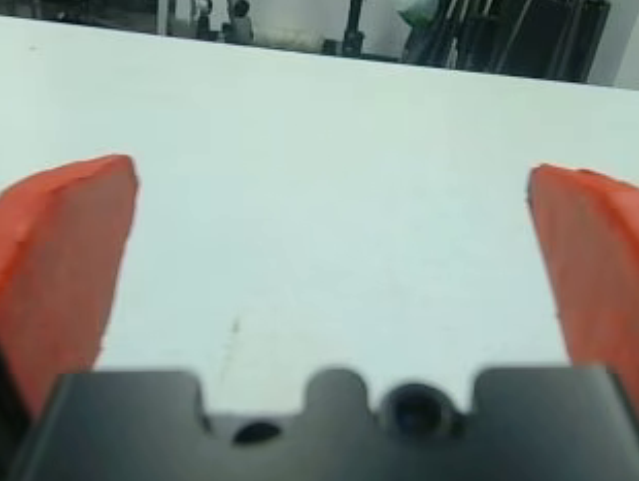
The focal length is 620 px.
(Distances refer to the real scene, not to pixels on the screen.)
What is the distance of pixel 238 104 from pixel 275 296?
0.25 meters

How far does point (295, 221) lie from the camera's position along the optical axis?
0.31 m

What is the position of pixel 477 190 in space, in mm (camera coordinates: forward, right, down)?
(382, 98, -31)

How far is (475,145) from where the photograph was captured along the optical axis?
1.503ft

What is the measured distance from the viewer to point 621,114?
1.863 ft

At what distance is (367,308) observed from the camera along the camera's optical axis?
0.25 metres

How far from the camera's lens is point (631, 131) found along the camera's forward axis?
1.717ft

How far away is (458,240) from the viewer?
1.050 ft

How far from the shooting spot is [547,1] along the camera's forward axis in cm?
142.6

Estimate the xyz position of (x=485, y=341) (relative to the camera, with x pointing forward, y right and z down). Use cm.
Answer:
(24.5, 6.6, 4.0)

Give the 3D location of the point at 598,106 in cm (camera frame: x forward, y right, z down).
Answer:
(58.5, 26.8, -12.9)

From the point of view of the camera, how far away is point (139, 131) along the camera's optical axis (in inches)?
15.23

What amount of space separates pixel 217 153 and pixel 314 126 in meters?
0.09

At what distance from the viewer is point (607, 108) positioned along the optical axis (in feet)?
1.90
